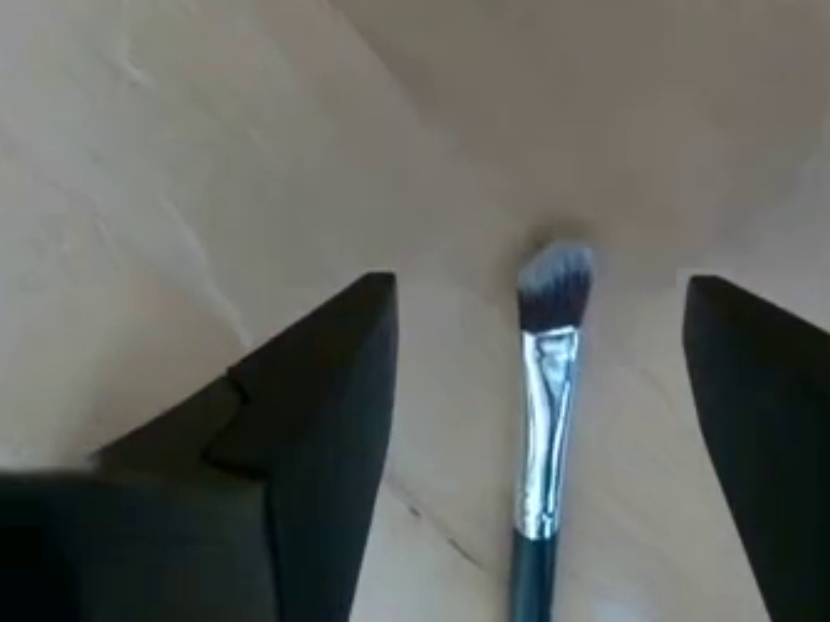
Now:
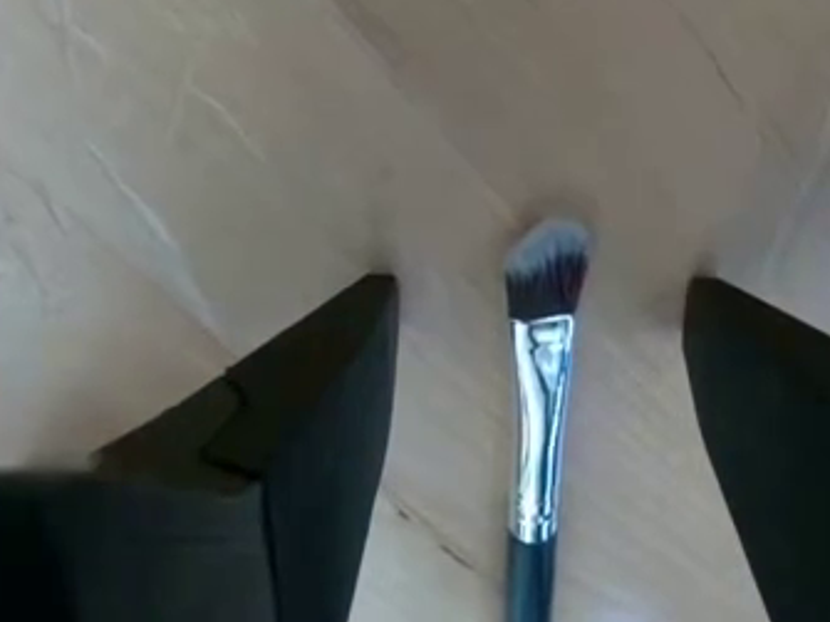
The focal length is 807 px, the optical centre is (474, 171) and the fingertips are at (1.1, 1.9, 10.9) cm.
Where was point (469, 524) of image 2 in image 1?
[476, 519]
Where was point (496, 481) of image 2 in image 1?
[501, 477]
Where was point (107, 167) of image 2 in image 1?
[151, 185]
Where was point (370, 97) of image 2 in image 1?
[394, 126]
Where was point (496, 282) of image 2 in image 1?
[508, 296]
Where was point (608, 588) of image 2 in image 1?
[607, 583]
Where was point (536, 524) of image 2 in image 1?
[540, 521]
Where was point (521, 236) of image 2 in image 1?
[533, 255]
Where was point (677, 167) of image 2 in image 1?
[674, 192]
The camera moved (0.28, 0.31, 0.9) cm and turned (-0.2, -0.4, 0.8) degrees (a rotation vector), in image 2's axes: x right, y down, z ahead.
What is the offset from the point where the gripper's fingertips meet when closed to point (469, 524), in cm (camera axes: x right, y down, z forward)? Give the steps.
Match in image 1: (476, 519)
Lens distortion: small
Without the rotation = (476, 519) rotated by (0.2, 0.4, -0.8) degrees = (486, 516)
Shift in x = 486 - 469 = 17 px
Pixels from centre = 486 - 474 = 12 px
Depth = (focal length * move right - pixels from centre * move ahead) / shift = (807 * 0.28 - 12 * 0.9) / 17 = (225.96 - 10.8) / 17 = 215.16 / 17 = 12.7 cm
Right of the camera = (x - centre x) * depth / focal length = (469 - 474) * 12.7 / 807 = -0.1 cm
Down from the camera = (y - centre y) * depth / focal length = (524 - 171) * 12.7 / 807 = 5.6 cm
Offset = (right, down, depth) - fingertips = (-0.1, 5.6, 12.7) - (1.1, 1.9, 10.9) = (-1.2, 3.7, 1.8) cm
Between the fingers? no
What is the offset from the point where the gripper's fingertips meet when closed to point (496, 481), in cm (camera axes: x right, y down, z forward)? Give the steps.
Match in image 1: (501, 477)
Lens distortion: small
Without the rotation = (501, 477) rotated by (0.2, 0.4, -0.8) degrees = (511, 473)
Shift in x = 511 - 496 = 15 px
Pixels from centre = 511 - 474 = 37 px
Depth = (focal length * move right - pixels from centre * move ahead) / shift = (807 * 0.28 - 37 * 0.9) / 15 = (225.96 - 33.3) / 15 = 192.66 / 15 = 12.8 cm
Right of the camera = (x - centre x) * depth / focal length = (496 - 474) * 12.8 / 807 = 0.3 cm
Down from the camera = (y - centre y) * depth / focal length = (481 - 171) * 12.8 / 807 = 4.9 cm
Offset = (right, down, depth) - fingertips = (0.3, 4.9, 12.8) - (1.1, 1.9, 10.9) = (-0.8, 3.0, 1.9) cm
Between the fingers? no
